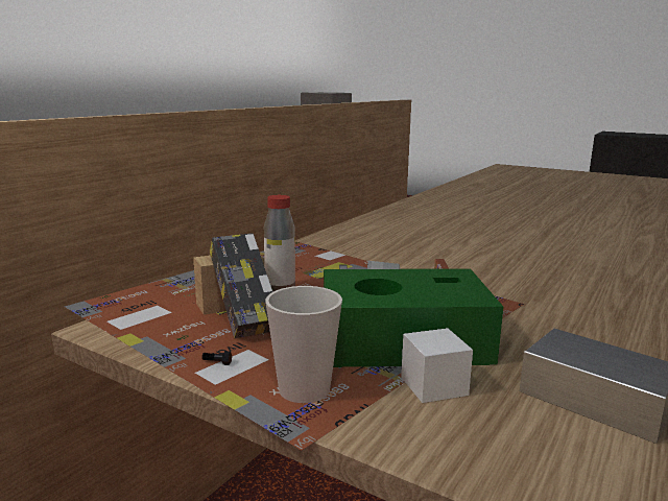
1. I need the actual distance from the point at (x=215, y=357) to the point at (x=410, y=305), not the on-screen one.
approximately 21cm
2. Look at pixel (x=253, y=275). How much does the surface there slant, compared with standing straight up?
approximately 52°
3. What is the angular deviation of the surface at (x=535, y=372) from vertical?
approximately 0°
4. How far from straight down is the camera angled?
approximately 73°
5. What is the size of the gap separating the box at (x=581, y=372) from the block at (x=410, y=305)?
approximately 4cm
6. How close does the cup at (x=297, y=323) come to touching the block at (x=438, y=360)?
approximately 7cm
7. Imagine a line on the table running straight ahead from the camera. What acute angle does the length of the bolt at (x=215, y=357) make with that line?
approximately 81°
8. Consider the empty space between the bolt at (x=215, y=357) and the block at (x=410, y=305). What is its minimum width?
approximately 10cm
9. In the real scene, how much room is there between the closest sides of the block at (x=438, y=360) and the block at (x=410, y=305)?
approximately 1cm
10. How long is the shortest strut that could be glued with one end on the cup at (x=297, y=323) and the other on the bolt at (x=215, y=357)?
approximately 7cm
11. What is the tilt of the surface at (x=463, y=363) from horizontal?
approximately 90°
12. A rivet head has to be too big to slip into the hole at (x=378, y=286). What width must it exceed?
approximately 5cm
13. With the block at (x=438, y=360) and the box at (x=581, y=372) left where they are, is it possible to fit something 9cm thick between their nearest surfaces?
no
